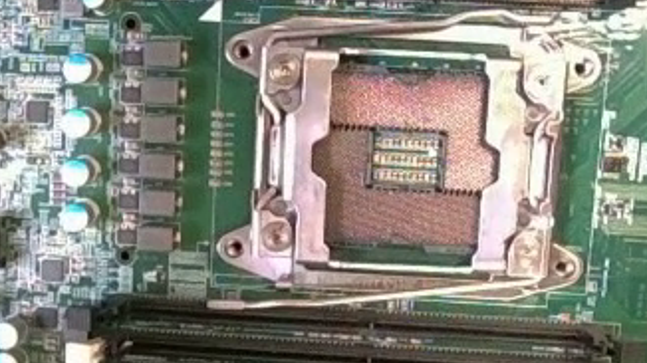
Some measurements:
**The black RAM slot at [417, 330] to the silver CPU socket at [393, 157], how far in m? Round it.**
Approx. 0.05 m.

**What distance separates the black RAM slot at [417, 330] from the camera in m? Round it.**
Approx. 0.22 m.

